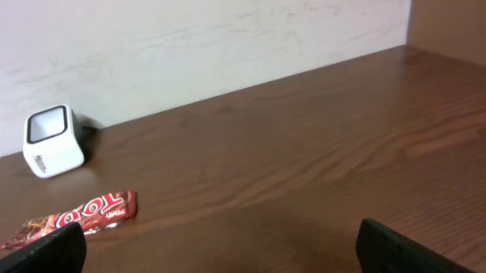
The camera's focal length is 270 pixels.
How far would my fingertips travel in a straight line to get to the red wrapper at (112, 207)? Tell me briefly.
28.0 cm in a straight line.
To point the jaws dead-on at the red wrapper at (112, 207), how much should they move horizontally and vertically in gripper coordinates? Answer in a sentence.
Shift 13.4 cm to the left and 13.8 cm down.
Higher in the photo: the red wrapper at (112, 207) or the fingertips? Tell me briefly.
In the photo, the red wrapper at (112, 207) appears higher than the fingertips.
